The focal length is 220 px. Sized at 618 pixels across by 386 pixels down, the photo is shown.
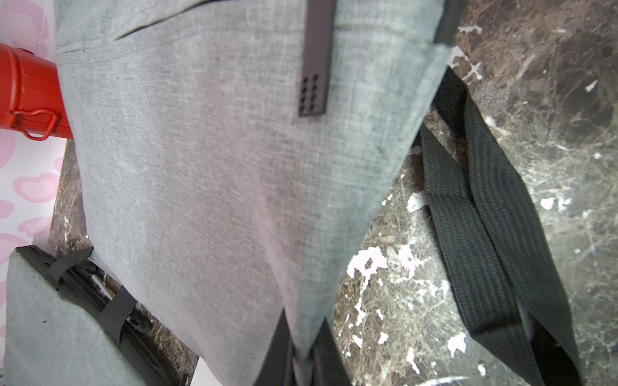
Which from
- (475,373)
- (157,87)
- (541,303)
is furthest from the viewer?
(475,373)

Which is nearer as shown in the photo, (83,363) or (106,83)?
(106,83)

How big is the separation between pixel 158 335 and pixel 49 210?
1.173 feet

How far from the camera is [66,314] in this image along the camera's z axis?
324mm

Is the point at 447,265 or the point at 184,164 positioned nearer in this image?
the point at 184,164

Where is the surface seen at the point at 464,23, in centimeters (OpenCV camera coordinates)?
(12.7, -12.4, 16.8)

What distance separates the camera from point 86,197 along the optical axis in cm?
23.2

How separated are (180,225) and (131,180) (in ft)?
0.211

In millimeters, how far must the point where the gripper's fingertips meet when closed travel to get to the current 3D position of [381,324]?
136

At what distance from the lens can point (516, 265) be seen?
15.1 cm

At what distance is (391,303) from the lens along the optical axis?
191 millimetres

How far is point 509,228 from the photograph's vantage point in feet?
0.508

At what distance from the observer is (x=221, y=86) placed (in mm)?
84

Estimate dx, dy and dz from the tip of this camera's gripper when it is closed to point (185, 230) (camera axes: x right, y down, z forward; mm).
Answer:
(-73, -28, 40)

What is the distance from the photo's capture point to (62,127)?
0.287 meters

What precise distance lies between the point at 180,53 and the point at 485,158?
20.1 cm

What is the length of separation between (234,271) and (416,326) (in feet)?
0.538

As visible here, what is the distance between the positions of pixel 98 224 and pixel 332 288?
270 mm

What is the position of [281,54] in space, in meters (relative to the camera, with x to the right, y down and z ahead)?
(-0.006, -0.039, 0.064)

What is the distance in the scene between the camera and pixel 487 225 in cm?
15.8

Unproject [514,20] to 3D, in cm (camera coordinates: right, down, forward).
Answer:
(15.5, -11.8, 15.8)

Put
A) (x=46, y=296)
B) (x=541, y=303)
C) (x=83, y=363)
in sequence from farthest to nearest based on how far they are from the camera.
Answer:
(x=46, y=296) > (x=83, y=363) > (x=541, y=303)

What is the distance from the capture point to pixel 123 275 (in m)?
0.211

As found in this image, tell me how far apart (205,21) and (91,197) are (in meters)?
0.235

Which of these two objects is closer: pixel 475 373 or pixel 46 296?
pixel 475 373

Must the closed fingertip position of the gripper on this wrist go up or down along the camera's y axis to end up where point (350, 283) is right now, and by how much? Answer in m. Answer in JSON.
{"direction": "down", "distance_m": 0.030}

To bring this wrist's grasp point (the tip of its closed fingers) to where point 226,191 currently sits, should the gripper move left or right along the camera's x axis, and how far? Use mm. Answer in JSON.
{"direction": "left", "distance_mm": 37}
